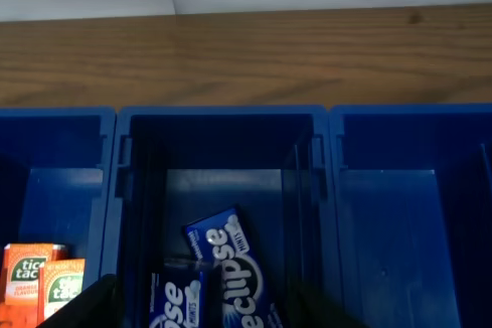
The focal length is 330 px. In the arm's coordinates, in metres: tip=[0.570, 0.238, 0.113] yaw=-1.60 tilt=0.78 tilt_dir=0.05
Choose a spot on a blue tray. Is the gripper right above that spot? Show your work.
Blue tray: pixel (221, 112)
Where the gripper would land: (222, 274)
Error right in the image: about 0.001 m
Error up in the image: about 0.076 m
Image right, in the arm's axes = (cos(yaw), sin(yaw)) = (cos(-1.60), sin(-1.60)) = (-0.029, -1.000)
Image up, in the arm's axes = (-sin(yaw), cos(yaw)) = (1.000, -0.029)
Move = error right * image right + error up * image up = 0.001 * (-0.029, -1.000) + 0.076 * (1.000, -0.029) = (0.076, -0.003) m
Target = tip + move = (0.570, 0.238) + (0.076, -0.003) = (0.646, 0.235) m
Distance to move = sqrt(0.076^2 + (-0.003)^2) = 0.076 m
Lined up (within 0.02 m)? 0.076 >= 0.02, so no
